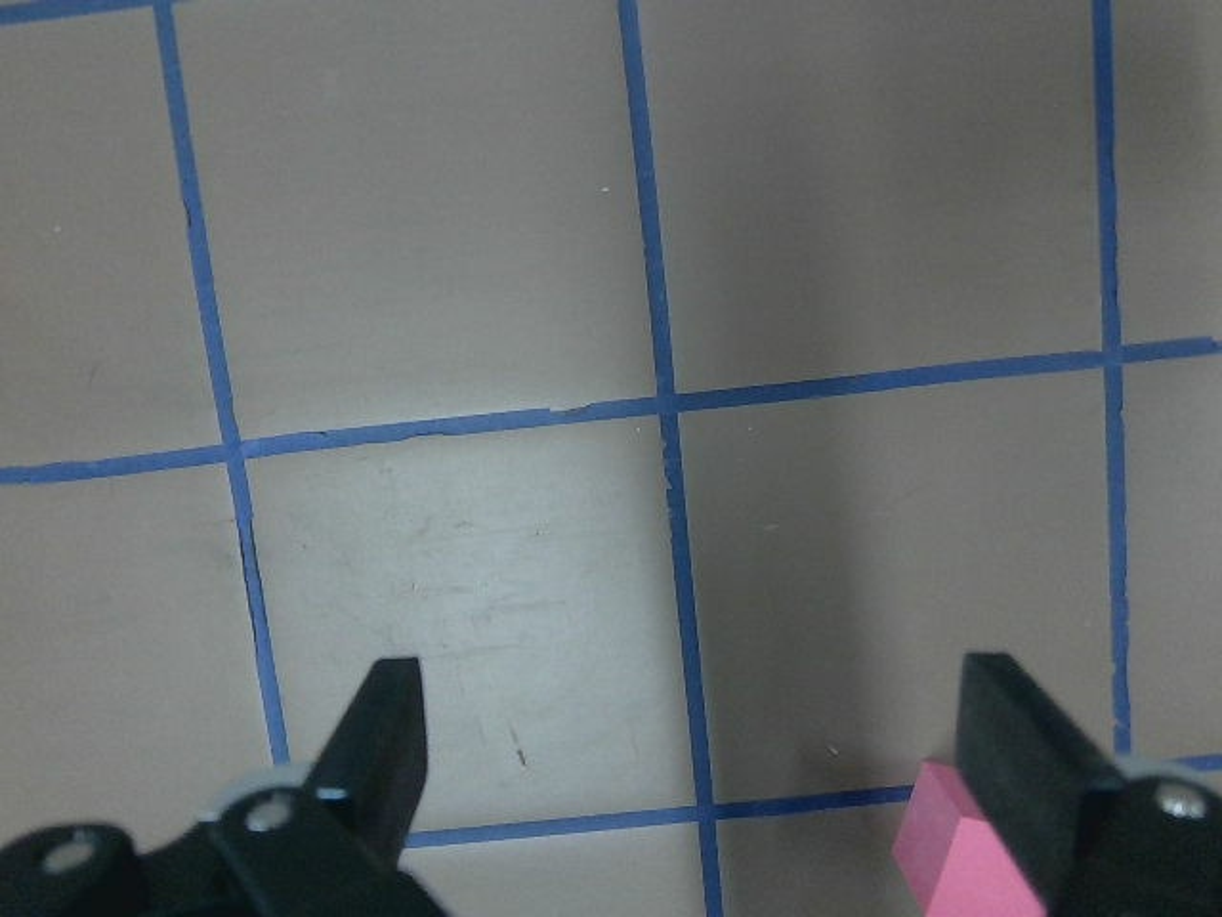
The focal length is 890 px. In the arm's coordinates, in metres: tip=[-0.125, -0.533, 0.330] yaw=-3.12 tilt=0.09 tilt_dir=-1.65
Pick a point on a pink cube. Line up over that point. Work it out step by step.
Pink cube: at (974, 870)
Where the gripper would land: (656, 458)
Offset right in the image: about 0.155 m
Offset up in the image: about -0.200 m
Image right, in the arm's axes = (cos(yaw), sin(yaw)) = (cos(-3.12), sin(-3.12)) = (-1.000, -0.022)
Image up, in the arm's axes = (-sin(yaw), cos(yaw)) = (0.022, -1.000)
Move = offset right * image right + offset up * image up = 0.155 * (-1.000, -0.022) + (-0.200) * (0.022, -1.000) = (-0.159, 0.197) m
New position = tip + move = (-0.125, -0.533) + (-0.159, 0.197) = (-0.284, -0.336) m
Distance to move = sqrt((-0.159)^2 + 0.197^2) = 0.253 m
Lined up to begin with (within 0.02 m)? 0.253 >= 0.02, so no
